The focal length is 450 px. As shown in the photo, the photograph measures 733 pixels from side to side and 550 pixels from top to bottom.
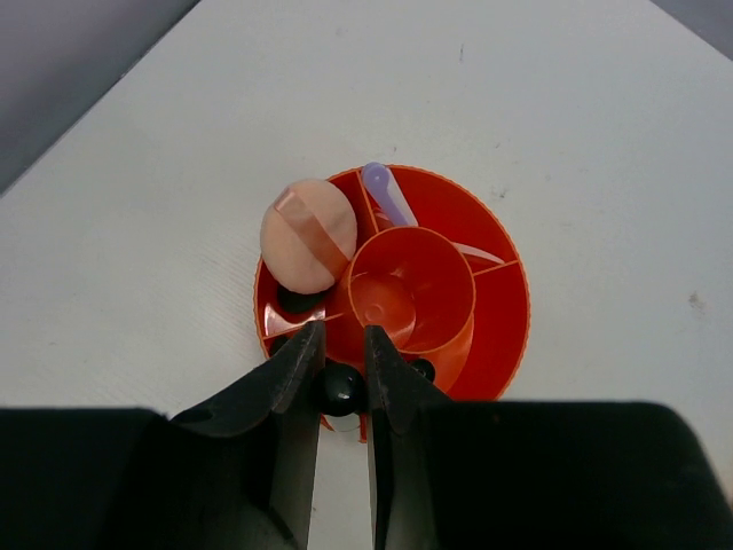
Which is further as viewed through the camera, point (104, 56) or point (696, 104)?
point (696, 104)

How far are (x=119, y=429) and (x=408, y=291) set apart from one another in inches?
10.54

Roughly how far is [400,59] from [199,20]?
0.162 meters

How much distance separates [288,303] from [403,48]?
263mm

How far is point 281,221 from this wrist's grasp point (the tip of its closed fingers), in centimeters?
8.6

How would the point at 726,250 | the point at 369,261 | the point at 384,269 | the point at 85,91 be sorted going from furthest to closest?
the point at 726,250, the point at 85,91, the point at 384,269, the point at 369,261

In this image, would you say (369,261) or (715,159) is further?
(715,159)

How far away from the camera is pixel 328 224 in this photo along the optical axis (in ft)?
0.733

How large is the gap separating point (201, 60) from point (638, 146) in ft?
1.250

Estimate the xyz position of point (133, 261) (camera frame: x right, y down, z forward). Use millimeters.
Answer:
(-153, -14, 298)

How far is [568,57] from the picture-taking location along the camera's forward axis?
40.8 cm

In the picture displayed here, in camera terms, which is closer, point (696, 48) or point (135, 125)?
point (135, 125)

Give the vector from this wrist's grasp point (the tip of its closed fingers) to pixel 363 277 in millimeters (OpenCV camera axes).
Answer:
(7, -20, 143)

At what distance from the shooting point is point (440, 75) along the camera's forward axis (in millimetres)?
377

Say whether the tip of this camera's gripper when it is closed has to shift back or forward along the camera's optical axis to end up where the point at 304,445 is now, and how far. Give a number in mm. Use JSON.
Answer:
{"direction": "back", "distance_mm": 50}

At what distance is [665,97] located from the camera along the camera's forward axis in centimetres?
41.9

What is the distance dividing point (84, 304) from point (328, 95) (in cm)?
23.2

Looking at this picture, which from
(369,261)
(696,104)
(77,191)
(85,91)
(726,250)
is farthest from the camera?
(696,104)

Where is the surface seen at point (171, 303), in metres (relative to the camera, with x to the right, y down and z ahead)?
(-0.127, 0.014, 0.297)

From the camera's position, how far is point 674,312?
1.211ft

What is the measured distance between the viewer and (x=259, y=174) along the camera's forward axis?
328 mm

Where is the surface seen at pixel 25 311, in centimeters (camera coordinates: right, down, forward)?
(-21.3, 1.8, 28.0)

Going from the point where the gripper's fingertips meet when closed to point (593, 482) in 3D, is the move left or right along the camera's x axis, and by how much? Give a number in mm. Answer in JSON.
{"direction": "right", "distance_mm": 21}

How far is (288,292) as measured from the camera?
0.231 m

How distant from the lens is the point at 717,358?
1.204 ft

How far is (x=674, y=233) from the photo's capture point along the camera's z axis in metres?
0.387

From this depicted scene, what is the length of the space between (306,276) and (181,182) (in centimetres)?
15.4
